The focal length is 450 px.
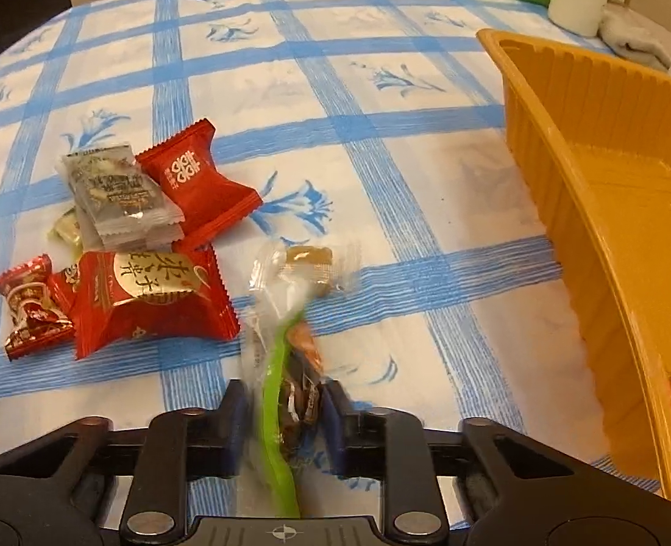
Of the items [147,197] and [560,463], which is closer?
[560,463]

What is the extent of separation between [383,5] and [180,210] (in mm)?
359

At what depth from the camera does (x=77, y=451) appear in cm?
6.8

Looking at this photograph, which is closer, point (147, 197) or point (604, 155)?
point (147, 197)

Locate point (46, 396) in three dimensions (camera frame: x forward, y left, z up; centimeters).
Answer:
(16.3, 12.4, -5.4)

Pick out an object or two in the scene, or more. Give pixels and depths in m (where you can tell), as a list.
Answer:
- red candy (32,309): 0.172 m
- red square packet (148,303): 0.161 m
- orange tray (584,202): 0.156 m
- grey bar packet (117,196): 0.192 m
- small clear toffee (309,260)

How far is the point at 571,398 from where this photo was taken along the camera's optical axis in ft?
0.581

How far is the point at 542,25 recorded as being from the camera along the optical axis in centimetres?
43.9

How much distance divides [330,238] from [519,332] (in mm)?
101

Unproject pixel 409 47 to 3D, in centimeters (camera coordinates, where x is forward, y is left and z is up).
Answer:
(35.7, -6.8, 19.3)

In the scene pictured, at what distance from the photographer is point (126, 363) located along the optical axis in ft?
0.580

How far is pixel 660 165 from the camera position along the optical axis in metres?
0.287

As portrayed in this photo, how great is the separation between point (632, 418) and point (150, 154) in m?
0.253

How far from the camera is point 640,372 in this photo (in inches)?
4.58

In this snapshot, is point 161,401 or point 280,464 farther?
point 161,401

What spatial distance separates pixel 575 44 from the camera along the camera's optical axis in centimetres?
41.7

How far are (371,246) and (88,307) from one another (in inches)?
5.18

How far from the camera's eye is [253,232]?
222mm
